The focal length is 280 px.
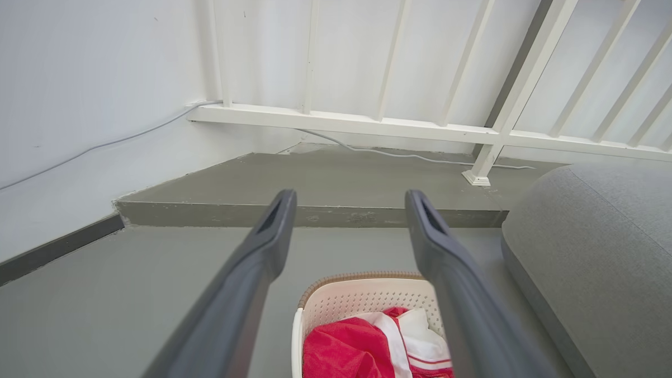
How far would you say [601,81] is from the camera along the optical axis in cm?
82.5

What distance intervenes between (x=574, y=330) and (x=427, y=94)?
2.556 feet

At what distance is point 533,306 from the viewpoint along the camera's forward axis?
569mm

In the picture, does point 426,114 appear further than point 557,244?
Yes

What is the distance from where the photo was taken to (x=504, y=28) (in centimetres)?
84.3

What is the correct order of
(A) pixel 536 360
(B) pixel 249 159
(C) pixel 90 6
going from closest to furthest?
(A) pixel 536 360
(C) pixel 90 6
(B) pixel 249 159

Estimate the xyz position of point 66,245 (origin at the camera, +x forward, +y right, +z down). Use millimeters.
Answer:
(555, -564, 118)

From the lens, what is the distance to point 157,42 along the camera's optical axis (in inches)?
20.06

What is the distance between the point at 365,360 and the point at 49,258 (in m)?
0.656

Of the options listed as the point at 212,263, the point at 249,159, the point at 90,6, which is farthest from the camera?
the point at 249,159

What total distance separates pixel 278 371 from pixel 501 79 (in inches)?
43.28

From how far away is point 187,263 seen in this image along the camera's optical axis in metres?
0.593

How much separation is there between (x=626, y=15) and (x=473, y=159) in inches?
21.81

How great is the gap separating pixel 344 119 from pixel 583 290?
58.7 centimetres

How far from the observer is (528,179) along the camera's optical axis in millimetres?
953

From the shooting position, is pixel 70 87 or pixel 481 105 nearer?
pixel 70 87

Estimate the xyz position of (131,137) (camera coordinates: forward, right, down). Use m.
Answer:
(0.555, -0.423, -0.107)

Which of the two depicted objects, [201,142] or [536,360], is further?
[201,142]

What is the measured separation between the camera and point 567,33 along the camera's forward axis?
2.626 feet

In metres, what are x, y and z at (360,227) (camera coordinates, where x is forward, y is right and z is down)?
(0.746, 0.067, 0.104)

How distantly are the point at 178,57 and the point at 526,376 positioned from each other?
694 millimetres

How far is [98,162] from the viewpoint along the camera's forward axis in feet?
1.747

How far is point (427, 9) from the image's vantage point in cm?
79.7
